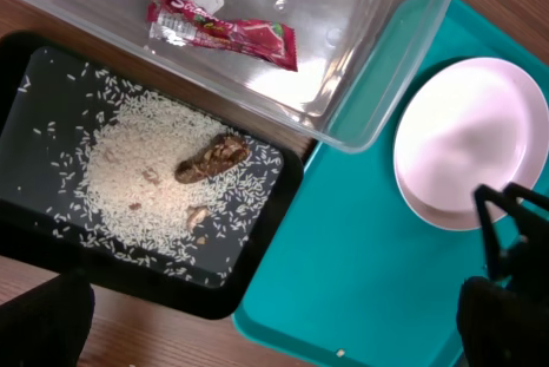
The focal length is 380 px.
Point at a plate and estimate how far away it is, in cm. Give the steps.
Position in the image: (473, 132)
Opposite edges: (401, 190), (540, 89)
Size in the image = sqrt((540 - 401)^2 + (190 - 89)^2) = 172 px
Physical size: about 18.2 cm
Depth = focal length * physical size / size in the image = 380 * 18.2 / 172 = 40.2 cm
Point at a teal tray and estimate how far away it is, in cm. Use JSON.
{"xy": [363, 273], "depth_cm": 43.6}
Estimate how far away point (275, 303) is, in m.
0.424
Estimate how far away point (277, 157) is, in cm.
38.7
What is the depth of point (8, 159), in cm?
34.0
